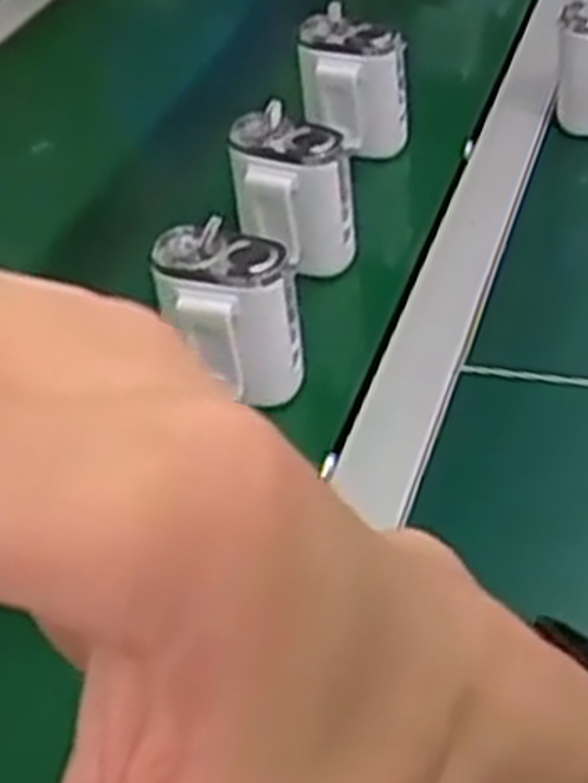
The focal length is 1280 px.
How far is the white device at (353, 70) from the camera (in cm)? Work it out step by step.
Edges: (341, 3), (347, 150)
Physical size: about 9.7 cm
Size in the image = sqrt((347 - 341)^2 + (150 - 3)^2) = 147 px
Depth = focal length * physical size / size in the image = 1280 * 9.7 / 147 = 84.5 cm
